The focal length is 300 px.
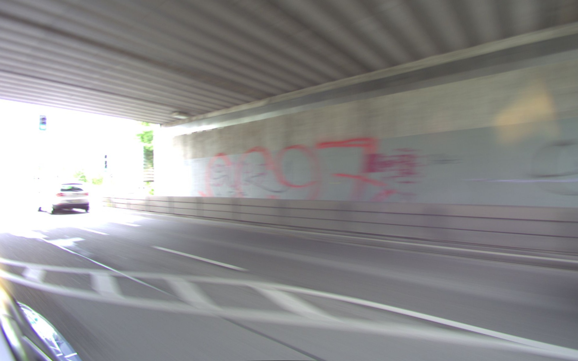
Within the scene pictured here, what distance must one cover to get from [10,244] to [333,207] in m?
8.30

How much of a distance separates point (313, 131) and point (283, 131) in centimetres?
145

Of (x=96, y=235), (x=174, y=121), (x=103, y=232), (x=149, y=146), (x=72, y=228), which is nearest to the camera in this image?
(x=96, y=235)

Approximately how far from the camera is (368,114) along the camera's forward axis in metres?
9.69

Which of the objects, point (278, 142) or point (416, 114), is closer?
point (416, 114)

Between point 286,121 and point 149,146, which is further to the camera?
point 149,146

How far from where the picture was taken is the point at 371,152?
379 inches

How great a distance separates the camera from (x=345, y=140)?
403 inches

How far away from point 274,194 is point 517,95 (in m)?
8.30

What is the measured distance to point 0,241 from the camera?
27.1 ft

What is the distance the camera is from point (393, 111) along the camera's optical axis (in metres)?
9.17

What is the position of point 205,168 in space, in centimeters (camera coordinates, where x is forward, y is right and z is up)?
(1539, -407, 53)

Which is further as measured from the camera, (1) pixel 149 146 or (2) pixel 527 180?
(1) pixel 149 146

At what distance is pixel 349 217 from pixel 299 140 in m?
4.79

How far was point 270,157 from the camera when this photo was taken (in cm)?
1248

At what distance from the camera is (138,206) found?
1494cm

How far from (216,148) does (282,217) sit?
7.22m

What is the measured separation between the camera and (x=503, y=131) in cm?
743

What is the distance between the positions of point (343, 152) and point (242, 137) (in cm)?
523

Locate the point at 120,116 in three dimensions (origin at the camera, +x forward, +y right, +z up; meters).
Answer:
(15.71, -8.59, 3.19)

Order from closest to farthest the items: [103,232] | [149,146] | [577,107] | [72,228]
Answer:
[577,107] < [103,232] < [72,228] < [149,146]

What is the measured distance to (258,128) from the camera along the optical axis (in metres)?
12.9

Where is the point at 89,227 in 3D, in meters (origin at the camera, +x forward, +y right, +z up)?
(10.77, -7.00, -1.66)
